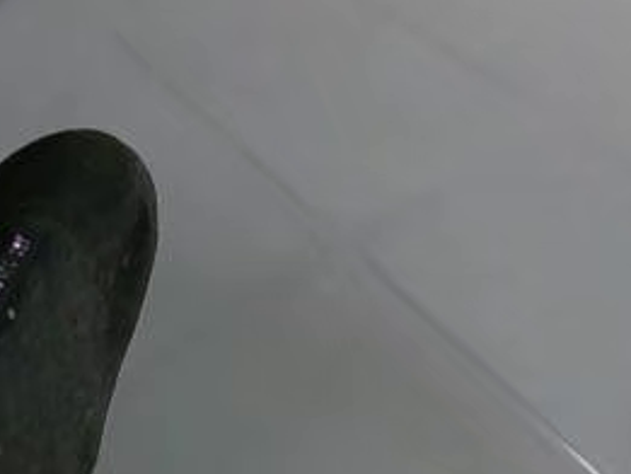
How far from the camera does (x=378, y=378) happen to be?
7.28 inches

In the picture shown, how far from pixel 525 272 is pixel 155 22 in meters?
0.133

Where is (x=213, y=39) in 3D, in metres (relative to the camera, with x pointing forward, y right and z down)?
(0.285, -0.029, -0.058)

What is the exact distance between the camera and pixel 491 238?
0.766ft

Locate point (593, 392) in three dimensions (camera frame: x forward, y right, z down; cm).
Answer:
(19.6, 5.6, 3.1)

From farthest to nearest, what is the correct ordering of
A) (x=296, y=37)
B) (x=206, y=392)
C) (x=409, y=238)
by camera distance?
(x=296, y=37), (x=409, y=238), (x=206, y=392)

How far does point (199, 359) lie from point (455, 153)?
0.376 ft

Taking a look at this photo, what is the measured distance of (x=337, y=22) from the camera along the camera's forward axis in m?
0.319

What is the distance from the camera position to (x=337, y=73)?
287 mm

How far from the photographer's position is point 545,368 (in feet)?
0.651

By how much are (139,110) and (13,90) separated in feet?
0.096

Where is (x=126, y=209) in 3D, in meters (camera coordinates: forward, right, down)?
(0.095, -0.018, -0.003)

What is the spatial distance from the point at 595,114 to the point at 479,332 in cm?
13.8

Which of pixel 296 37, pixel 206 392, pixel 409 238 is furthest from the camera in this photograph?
pixel 296 37

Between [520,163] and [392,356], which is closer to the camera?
[392,356]

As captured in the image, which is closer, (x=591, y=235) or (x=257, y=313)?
(x=257, y=313)

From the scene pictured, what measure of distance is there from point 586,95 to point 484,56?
0.037 m

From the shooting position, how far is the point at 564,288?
0.224m

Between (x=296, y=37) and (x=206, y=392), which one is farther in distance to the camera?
(x=296, y=37)

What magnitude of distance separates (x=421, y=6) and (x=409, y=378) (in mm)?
204

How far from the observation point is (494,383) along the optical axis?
19.1 centimetres

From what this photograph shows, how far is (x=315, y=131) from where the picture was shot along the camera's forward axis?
0.255 m

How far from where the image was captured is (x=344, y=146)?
0.252 meters
